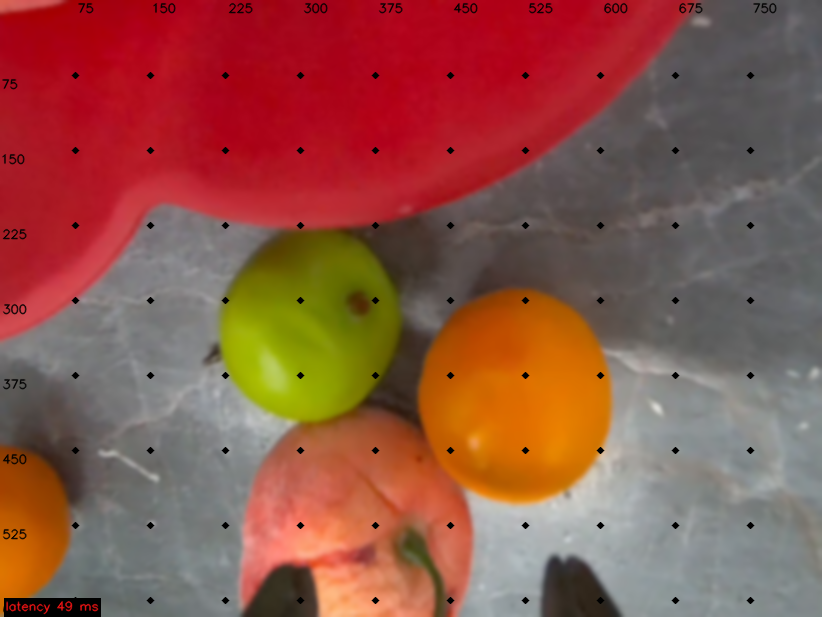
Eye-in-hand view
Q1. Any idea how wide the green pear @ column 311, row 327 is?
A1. The green pear @ column 311, row 327 has a width of 0.029m.

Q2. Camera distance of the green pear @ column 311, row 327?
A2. As far as I can tell, the green pear @ column 311, row 327 is 0.108m from the camera.

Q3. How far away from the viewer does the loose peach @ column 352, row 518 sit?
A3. The image puts the loose peach @ column 352, row 518 at a depth of 0.110m.

